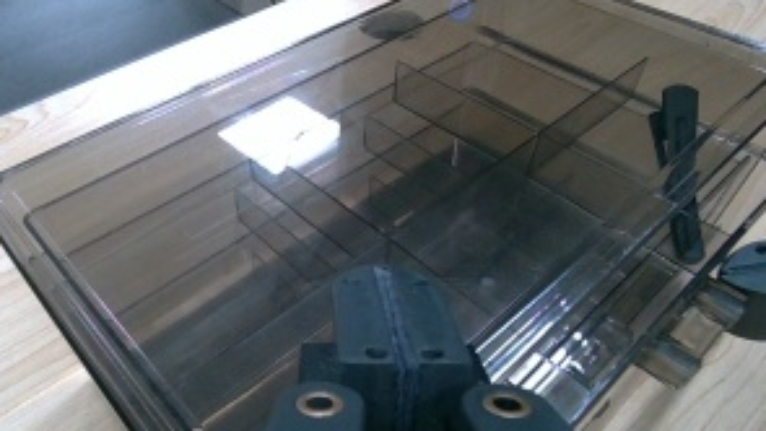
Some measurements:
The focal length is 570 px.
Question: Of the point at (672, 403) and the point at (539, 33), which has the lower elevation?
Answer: point at (672, 403)

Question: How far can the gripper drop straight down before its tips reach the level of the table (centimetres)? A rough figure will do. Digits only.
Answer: 11

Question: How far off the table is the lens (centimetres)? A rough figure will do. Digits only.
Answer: 20

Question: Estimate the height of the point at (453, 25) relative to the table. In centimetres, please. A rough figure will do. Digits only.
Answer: 8

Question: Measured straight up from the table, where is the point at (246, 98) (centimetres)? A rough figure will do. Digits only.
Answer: 9

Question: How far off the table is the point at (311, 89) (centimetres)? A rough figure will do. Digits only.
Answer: 8

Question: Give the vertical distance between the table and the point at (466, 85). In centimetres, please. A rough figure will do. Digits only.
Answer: 5

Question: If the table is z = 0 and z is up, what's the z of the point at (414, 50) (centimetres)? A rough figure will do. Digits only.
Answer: 8

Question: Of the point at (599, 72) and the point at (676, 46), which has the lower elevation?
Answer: point at (599, 72)

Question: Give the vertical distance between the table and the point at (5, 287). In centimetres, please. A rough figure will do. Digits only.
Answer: 0

